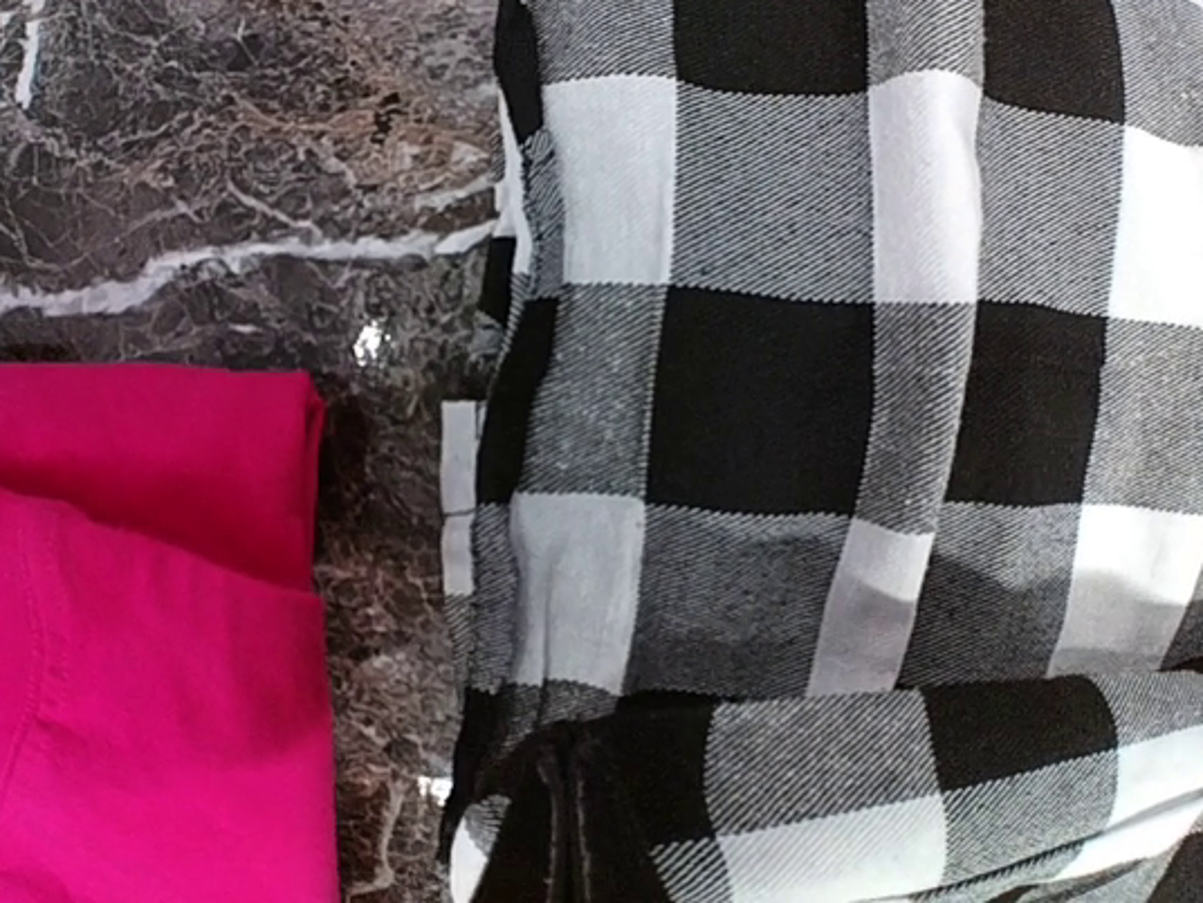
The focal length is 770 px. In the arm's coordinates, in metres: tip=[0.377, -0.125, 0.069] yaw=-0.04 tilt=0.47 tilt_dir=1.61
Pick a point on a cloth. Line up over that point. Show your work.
Cloth: pixel (867, 533)
Where the gripper would land: (575, 680)
Offset right in the image ≈ 0.053 m
Offset up in the image ≈ 0.025 m
Image right, in the arm's axes = (cos(yaw), sin(yaw)) = (cos(-0.04), sin(-0.04)) = (0.999, -0.040)
Image up, in the arm's axes = (-sin(yaw), cos(yaw)) = (0.040, 0.999)
Move = offset right × image right + offset up × image up = 0.053 × (0.999, -0.040) + 0.025 × (0.040, 0.999) = (0.054, 0.023) m
New position = tip + move = (0.377, -0.125) + (0.054, 0.023) = (0.431, -0.102) m
Distance to move = √(0.054² + 0.023²) = 0.059 m
Lined up to begin with (within 0.02 m)? 0.059 ≥ 0.02, so no
